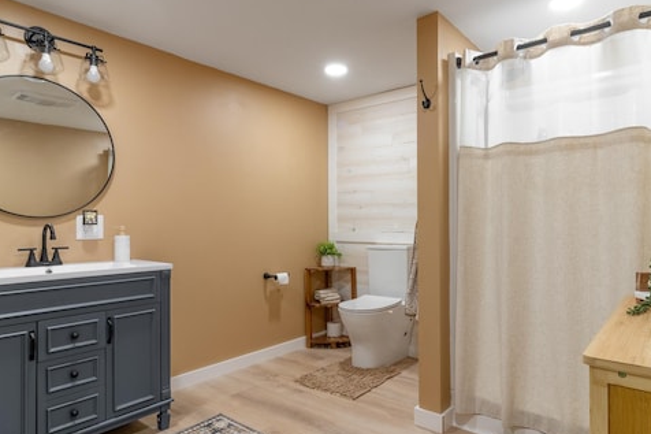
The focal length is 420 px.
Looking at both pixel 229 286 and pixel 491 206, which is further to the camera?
pixel 229 286

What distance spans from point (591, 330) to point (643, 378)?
4.28 feet

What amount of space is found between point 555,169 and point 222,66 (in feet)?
8.17

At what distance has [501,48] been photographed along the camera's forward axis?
7.45 feet

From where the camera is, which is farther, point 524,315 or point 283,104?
point 283,104

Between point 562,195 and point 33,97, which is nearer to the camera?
point 562,195

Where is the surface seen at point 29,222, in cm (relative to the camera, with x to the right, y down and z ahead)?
(-164, 3, 244)

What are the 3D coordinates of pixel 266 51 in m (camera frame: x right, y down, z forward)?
(-0.41, -1.16, 3.03)

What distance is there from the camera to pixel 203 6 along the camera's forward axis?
2.42 m

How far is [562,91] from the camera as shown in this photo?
208 cm

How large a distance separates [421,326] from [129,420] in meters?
1.70

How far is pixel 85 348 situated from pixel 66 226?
31.2 inches

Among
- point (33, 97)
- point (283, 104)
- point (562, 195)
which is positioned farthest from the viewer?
point (283, 104)

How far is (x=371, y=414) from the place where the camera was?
2569 mm

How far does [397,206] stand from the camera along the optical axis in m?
3.87

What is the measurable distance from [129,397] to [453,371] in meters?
1.83

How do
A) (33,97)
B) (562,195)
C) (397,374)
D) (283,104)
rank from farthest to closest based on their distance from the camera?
(283,104)
(397,374)
(33,97)
(562,195)

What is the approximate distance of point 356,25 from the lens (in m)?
2.62

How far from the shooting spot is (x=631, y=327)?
1097 millimetres

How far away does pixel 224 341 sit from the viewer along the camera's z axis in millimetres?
3365

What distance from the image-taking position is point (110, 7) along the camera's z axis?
2457 mm

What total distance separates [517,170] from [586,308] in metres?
0.77

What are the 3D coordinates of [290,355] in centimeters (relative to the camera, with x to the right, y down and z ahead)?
(-31, 126, 380)
